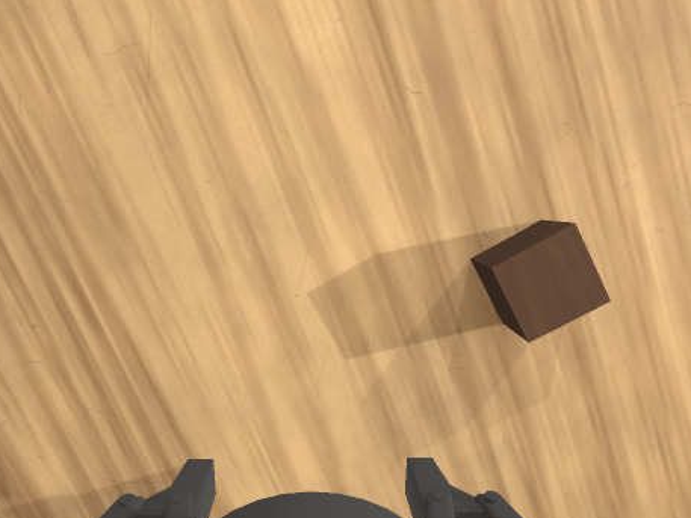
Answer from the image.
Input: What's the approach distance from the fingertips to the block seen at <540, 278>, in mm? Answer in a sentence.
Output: The approach-axis offset between the TCP and the block seen at <540, 278> is 12 mm.
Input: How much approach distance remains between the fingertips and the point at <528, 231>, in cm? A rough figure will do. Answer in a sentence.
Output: The forward distance from the fingertips along the gripper's axis to the point at <528, 231> is 3 cm.
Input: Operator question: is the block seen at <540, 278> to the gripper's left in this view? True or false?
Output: False
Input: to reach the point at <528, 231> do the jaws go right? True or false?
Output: True
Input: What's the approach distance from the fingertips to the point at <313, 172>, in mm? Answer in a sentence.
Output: The remaining forward travel before the fingers are even with the point at <313, 172> is 47 mm.
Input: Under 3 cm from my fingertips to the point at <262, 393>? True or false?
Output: False
